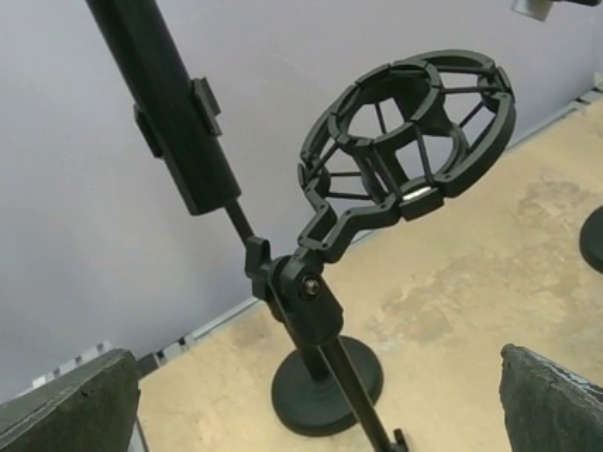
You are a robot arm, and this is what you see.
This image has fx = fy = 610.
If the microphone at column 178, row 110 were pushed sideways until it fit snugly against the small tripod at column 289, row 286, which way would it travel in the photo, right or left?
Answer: Right.
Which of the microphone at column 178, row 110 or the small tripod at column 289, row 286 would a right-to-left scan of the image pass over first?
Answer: The small tripod.
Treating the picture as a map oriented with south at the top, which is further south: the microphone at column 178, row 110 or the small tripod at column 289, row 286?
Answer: The microphone.
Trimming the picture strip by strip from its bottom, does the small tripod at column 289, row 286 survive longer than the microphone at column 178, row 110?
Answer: No.
